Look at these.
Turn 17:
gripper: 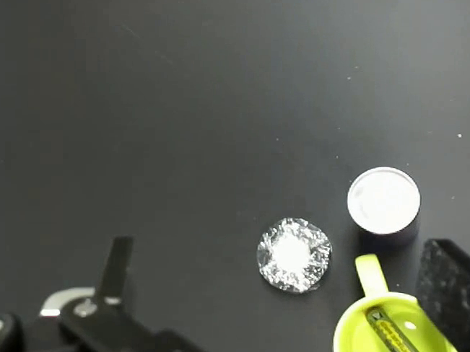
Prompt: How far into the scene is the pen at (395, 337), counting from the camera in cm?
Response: Approximately 44.5 centimetres.

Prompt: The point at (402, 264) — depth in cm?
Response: Approximately 51.1 centimetres.

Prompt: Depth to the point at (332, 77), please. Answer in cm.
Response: Approximately 57.7 centimetres.

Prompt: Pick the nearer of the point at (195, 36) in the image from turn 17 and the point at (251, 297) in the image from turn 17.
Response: The point at (251, 297) in the image from turn 17.

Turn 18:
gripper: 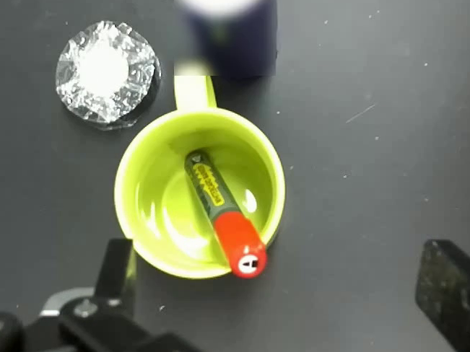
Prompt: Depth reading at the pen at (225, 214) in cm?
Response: Approximately 28.2 centimetres.

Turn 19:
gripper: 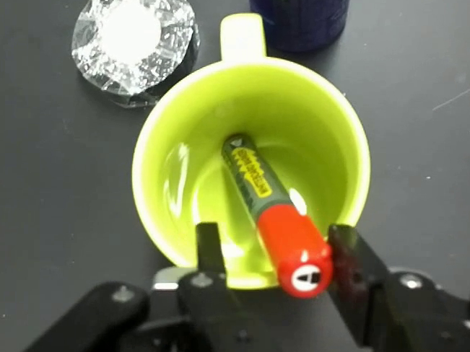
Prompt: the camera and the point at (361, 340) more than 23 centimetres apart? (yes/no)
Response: No.

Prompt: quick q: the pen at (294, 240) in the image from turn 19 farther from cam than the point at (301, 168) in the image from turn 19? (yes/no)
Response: No.

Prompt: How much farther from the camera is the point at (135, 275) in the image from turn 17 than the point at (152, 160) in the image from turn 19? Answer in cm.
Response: 37.8 centimetres.

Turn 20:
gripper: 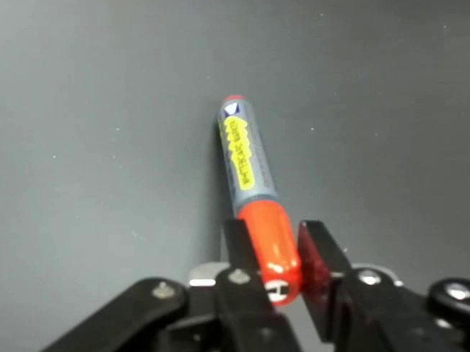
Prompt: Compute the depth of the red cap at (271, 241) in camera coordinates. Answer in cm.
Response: Approximately 16.8 centimetres.

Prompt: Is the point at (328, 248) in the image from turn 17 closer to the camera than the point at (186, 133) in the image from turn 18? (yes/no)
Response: No.

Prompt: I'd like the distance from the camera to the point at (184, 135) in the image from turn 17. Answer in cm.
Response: Approximately 61.3 centimetres.

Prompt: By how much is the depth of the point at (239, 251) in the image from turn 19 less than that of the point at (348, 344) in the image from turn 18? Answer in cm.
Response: 6.2 centimetres.

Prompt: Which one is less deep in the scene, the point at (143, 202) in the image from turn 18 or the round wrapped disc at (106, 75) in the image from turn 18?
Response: The point at (143, 202) in the image from turn 18.

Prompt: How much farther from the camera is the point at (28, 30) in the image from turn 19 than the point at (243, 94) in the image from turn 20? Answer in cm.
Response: 4.8 centimetres.

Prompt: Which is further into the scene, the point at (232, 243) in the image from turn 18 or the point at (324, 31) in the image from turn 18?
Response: The point at (324, 31) in the image from turn 18.

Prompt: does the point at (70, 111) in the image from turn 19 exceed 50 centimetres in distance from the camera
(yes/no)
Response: No.

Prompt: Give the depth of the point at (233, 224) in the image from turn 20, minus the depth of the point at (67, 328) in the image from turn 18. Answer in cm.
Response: 5.8 centimetres.

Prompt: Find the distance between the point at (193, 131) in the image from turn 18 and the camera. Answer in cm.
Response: Approximately 30.5 centimetres.

